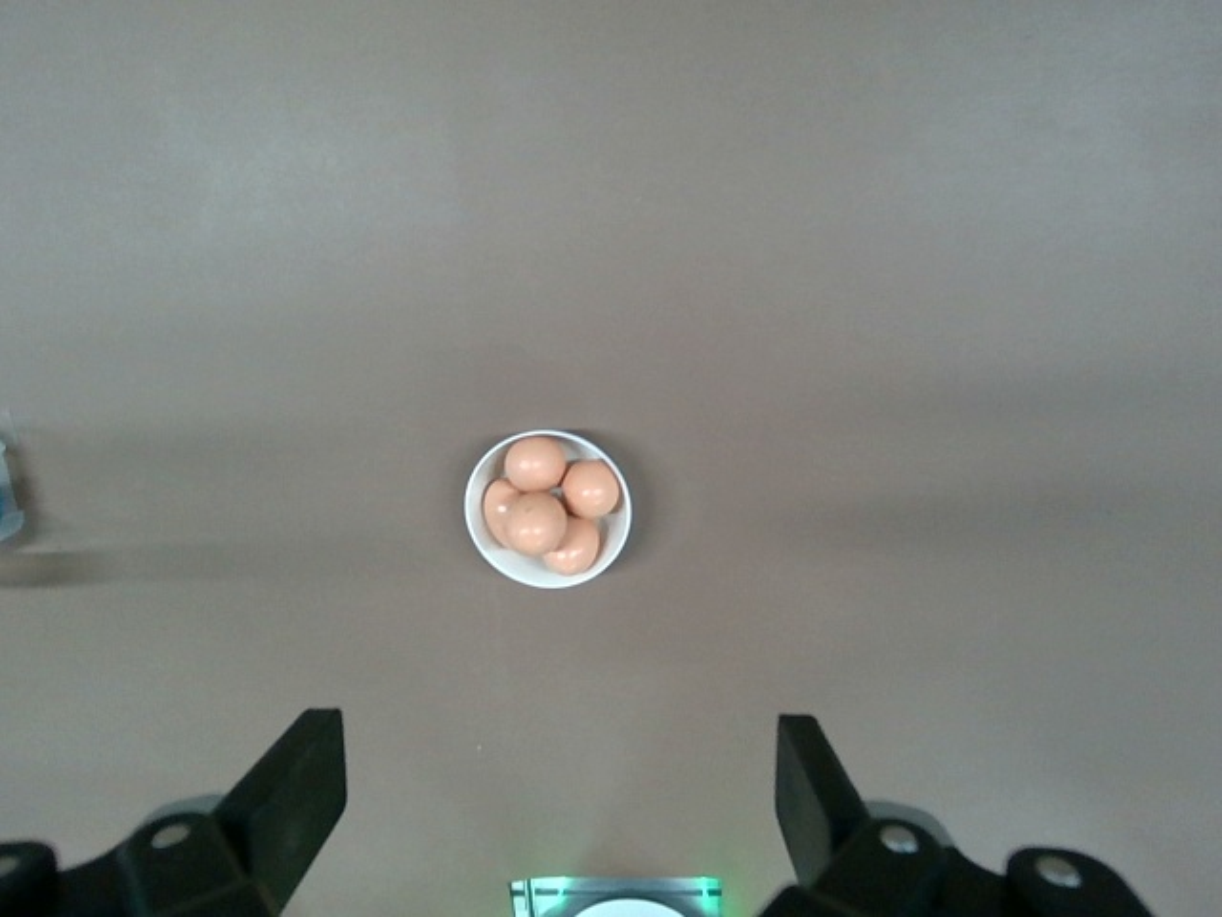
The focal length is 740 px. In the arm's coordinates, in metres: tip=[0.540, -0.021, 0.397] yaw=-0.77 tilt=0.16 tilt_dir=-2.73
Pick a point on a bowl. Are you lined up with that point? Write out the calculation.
Bowl: pixel (524, 568)
Going straight down, the gripper lands at: (628, 401)
Offset right in the picture ≈ -0.076 m
Offset up in the picture ≈ -0.118 m
Picture right, in the arm's axes = (cos(yaw), sin(yaw)) = (cos(-0.77), sin(-0.77)) = (0.718, -0.696)
Picture up, in the arm's axes = (-sin(yaw), cos(yaw)) = (0.696, 0.718)
Move = offset right * picture right + offset up * picture up = -0.076 * (0.718, -0.696) + (-0.118) * (0.696, 0.718) = (-0.137, -0.032) m
Target = tip + move = (0.540, -0.021) + (-0.137, -0.032) = (0.403, -0.053) m
Distance to move = sqrt((-0.137)^2 + (-0.032)^2) = 0.141 m
Lined up (within 0.02 m)? 0.141 >= 0.02, so no
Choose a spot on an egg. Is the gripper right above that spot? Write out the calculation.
Egg: pixel (592, 486)
Going straight down, the gripper lands at: (628, 401)
Offset right in the picture ≈ -0.023 m
Offset up in the picture ≈ -0.051 m
Picture right, in the arm's axes = (cos(yaw), sin(yaw)) = (cos(-0.77), sin(-0.77)) = (0.718, -0.696)
Picture up, in the arm's axes = (-sin(yaw), cos(yaw)) = (0.696, 0.718)
Move = offset right * picture right + offset up * picture up = -0.023 * (0.718, -0.696) + (-0.051) * (0.696, 0.718) = (-0.052, -0.021) m
Target = tip + move = (0.540, -0.021) + (-0.052, -0.021) = (0.488, -0.042) m
Distance to move = sqrt((-0.052)^2 + (-0.021)^2) = 0.056 m
Lined up (within 0.02 m)? 0.056 >= 0.02, so no
